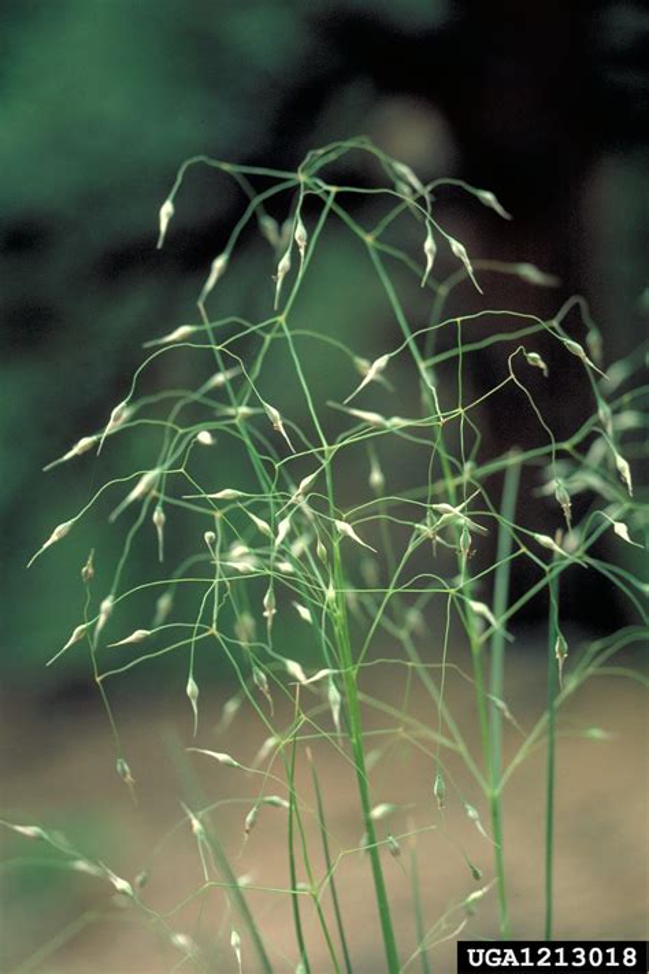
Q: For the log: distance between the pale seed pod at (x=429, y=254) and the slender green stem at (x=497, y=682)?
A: Around 5.6 cm
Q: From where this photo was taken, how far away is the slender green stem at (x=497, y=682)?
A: Around 23.0 cm
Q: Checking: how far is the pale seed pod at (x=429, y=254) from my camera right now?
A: Around 21.3 cm
